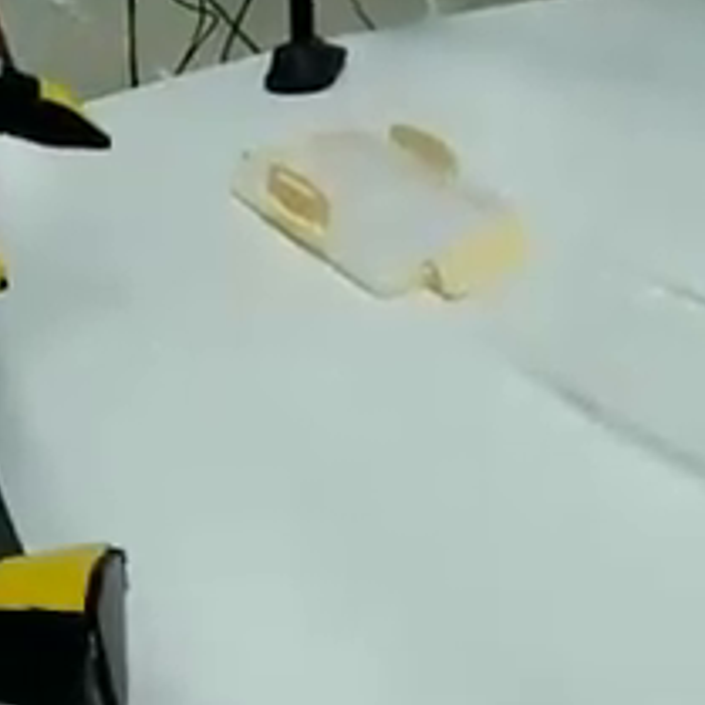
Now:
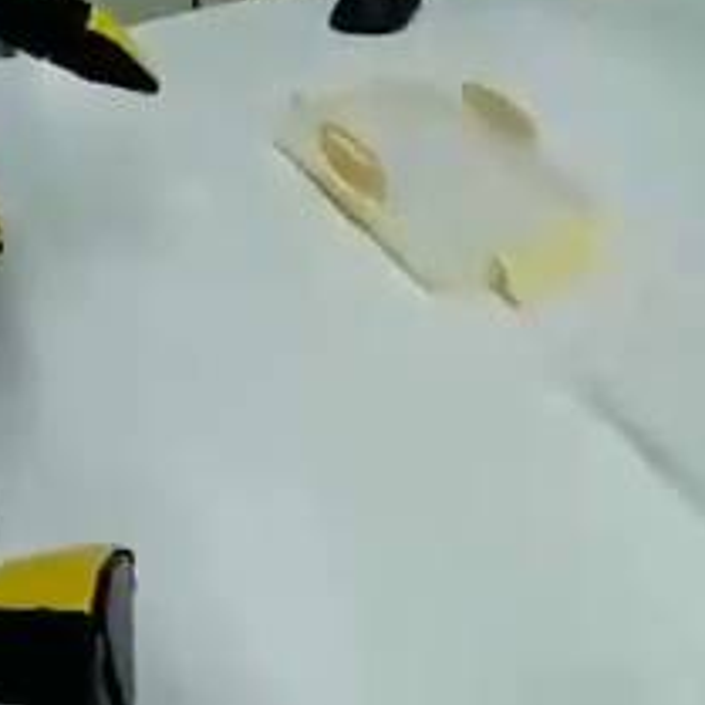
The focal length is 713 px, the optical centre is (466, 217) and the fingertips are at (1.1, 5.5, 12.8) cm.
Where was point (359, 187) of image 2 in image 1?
[306, 217]
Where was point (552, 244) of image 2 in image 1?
[484, 247]
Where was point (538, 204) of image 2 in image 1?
[468, 216]
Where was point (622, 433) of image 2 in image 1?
[563, 398]
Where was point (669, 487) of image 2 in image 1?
[609, 433]
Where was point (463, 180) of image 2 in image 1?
[399, 203]
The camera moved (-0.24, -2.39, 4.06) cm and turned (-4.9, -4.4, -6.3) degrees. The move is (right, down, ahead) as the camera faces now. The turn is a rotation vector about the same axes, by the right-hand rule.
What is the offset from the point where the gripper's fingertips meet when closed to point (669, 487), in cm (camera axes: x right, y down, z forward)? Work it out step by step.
In image 1: (609, 433)
Lens distortion: too large to triangulate
Estimated depth ≈ 23.0 cm
Right of the camera ≈ 7.1 cm
Down from the camera ≈ 9.5 cm
Offset = (right, down, depth) - fingertips = (7.1, 9.5, 23.0) - (1.1, 5.5, 12.8) = (6.0, 4.0, 10.2) cm
Between the fingers? no
